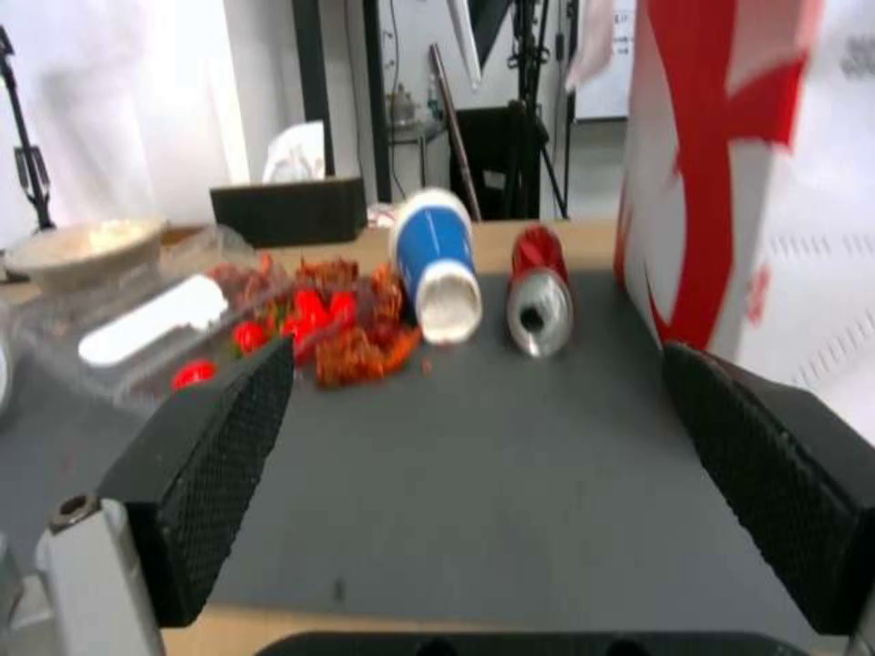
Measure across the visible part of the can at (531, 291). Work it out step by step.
Actual span ≈ 4.9 cm
Edge pixels: (509, 291), (570, 291)
Apparent span = 570 − 509 = 61 px
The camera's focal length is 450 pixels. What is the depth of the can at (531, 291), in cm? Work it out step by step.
Distance from the camera = focal length × actual span / apparent span = 450 × 4.9 / 61 = 36.1 cm
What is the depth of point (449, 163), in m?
2.677
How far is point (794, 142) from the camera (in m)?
0.196
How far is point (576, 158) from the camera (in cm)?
256.5
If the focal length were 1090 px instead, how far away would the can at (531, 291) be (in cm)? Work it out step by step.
Distance from the camera = focal length × actual span / apparent span = 1090 × 4.9 / 61 = 87.6 cm
